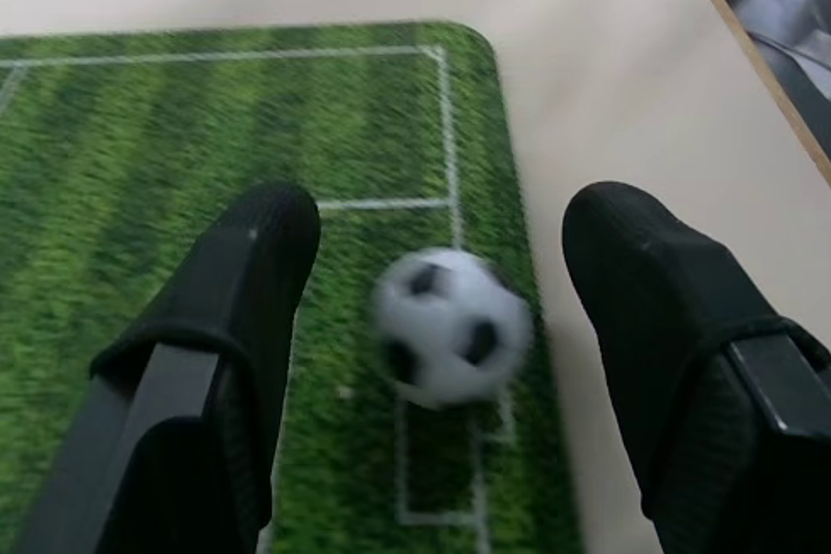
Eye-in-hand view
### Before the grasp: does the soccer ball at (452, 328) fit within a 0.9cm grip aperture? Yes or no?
No.

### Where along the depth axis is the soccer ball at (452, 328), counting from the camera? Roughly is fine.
10cm.

